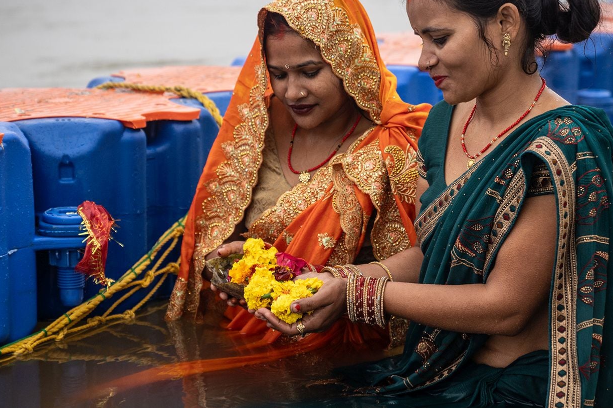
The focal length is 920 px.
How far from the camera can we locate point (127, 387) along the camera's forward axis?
3.04 m

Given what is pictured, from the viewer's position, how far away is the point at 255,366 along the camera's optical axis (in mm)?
3160

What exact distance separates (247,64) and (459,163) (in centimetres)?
109

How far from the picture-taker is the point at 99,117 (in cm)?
355

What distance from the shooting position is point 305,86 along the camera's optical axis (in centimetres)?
311

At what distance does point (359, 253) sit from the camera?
332 centimetres

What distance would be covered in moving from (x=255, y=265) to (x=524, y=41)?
1.06 m

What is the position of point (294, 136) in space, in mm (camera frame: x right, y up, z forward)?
(-43, 255, 3490)

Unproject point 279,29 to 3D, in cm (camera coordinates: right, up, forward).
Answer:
(-9, 58, 308)

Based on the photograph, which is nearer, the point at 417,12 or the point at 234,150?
the point at 417,12

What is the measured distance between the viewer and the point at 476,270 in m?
2.46

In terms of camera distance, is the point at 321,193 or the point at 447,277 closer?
the point at 447,277

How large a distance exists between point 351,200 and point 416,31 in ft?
2.76

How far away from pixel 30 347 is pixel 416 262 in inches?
58.5

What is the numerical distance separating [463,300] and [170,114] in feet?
5.93

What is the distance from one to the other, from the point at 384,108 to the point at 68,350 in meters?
1.45

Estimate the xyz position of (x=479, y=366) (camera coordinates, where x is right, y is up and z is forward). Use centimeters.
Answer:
(50, -47, 266)

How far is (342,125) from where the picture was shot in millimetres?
3358

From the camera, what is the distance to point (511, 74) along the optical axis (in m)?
2.46

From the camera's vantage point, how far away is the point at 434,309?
97.0 inches

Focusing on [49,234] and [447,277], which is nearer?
[447,277]
